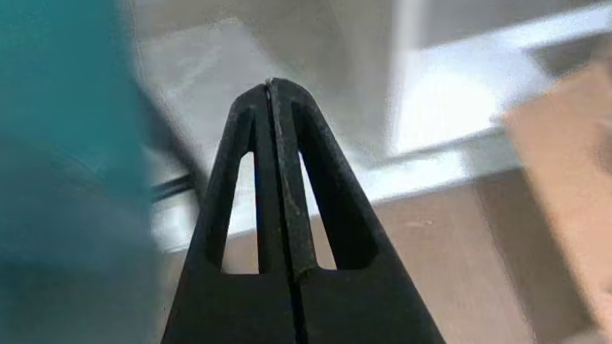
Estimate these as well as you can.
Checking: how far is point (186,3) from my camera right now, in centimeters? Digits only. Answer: 111.4
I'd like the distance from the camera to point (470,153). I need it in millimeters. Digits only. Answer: 892
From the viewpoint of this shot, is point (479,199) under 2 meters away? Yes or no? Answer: Yes
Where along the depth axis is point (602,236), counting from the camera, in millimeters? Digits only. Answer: 664
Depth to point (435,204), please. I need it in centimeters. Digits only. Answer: 86.2
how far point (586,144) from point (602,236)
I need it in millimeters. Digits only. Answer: 102
